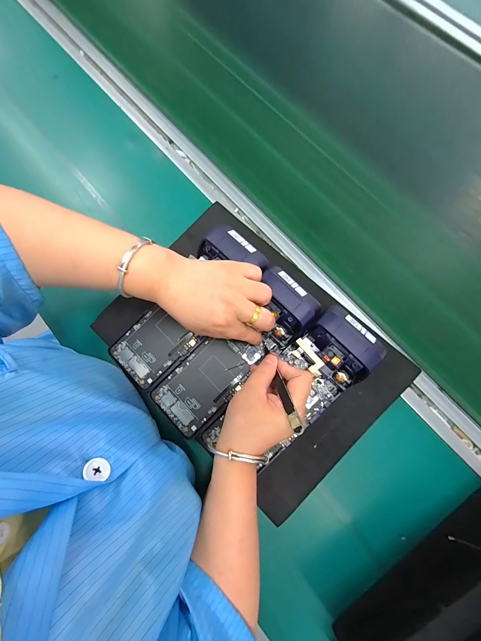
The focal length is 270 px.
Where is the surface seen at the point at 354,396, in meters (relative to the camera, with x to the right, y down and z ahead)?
(0.138, 0.097, 0.330)

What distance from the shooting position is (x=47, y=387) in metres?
0.198

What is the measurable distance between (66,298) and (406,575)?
501 mm

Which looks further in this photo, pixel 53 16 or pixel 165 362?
pixel 53 16

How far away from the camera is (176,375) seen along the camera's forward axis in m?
0.326

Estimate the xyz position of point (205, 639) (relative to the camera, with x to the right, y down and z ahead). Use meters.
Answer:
(-0.028, 0.248, 0.184)

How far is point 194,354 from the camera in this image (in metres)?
0.334

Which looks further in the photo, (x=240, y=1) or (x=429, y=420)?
(x=240, y=1)

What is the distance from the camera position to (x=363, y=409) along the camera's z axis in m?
0.325

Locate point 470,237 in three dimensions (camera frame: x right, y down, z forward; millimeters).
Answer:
(331, -116, 419)

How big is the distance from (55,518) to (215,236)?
11.73 inches

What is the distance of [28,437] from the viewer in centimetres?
17.4

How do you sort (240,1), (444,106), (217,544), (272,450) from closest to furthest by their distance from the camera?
(217,544)
(272,450)
(444,106)
(240,1)

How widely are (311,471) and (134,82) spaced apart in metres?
0.647

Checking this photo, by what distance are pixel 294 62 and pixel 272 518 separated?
76.2 cm

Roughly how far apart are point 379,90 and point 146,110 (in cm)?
39.2

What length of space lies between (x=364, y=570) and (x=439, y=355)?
0.272m

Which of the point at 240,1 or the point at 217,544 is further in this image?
the point at 240,1

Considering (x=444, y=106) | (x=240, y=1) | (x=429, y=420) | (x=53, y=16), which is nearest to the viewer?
(x=429, y=420)

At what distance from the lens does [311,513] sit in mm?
364

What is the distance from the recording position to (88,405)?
0.222 metres

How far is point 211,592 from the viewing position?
210 millimetres

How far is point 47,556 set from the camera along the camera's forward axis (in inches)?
5.55
